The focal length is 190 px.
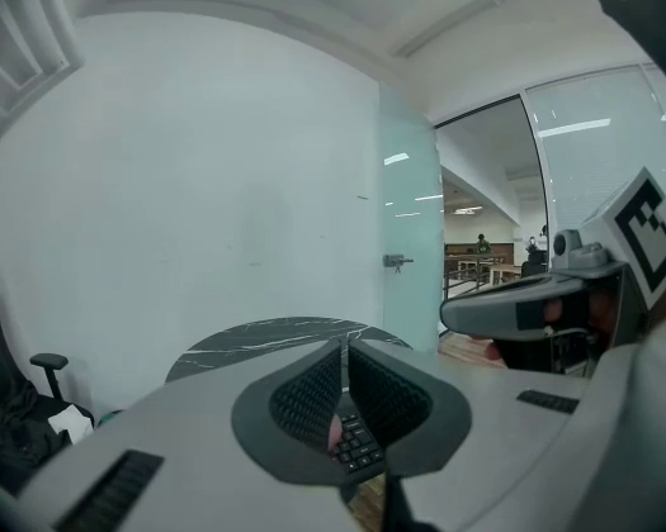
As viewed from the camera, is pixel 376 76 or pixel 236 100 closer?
pixel 236 100

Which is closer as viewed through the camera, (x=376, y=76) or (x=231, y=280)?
(x=231, y=280)

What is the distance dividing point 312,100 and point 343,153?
0.392 metres

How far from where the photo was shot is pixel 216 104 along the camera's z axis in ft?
2.209

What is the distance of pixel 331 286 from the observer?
1102mm

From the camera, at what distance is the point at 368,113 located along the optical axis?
1152mm

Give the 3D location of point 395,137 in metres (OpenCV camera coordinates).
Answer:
(0.487, -1.020, 1.277)

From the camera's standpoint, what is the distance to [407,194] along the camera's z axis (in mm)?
1365

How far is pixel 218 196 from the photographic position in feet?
2.515

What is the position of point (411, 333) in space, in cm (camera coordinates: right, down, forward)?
(61.7, 54.9, 142.2)

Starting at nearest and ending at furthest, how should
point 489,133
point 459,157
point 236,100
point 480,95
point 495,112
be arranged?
point 236,100 < point 480,95 < point 495,112 < point 489,133 < point 459,157

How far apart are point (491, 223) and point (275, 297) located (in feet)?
17.099

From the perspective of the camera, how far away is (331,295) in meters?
1.104

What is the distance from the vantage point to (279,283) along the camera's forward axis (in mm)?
948

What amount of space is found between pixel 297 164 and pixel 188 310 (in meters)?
0.893

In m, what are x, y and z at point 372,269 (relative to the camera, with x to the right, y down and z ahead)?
(0.259, 0.023, 1.249)

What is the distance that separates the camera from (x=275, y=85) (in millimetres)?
800

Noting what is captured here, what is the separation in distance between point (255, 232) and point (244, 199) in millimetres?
165

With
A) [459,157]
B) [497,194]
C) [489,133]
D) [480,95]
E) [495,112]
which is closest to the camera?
[480,95]

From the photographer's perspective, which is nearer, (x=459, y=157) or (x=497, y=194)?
(x=459, y=157)

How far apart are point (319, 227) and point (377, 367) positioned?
99.8cm

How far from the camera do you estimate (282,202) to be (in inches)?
36.37

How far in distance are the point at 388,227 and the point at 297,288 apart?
0.753m
